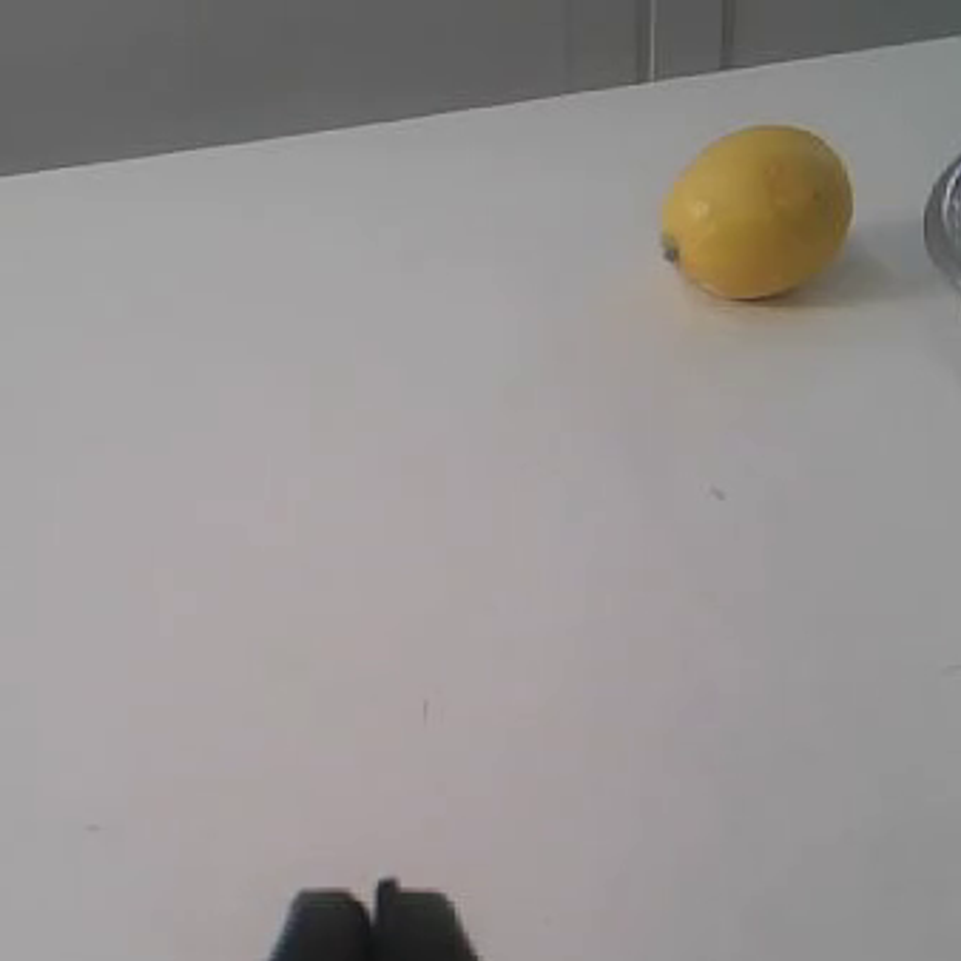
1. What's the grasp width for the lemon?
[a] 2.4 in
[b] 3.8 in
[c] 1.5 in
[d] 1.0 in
[a] 2.4 in
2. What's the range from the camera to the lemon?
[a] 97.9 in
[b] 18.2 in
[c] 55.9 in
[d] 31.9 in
[b] 18.2 in
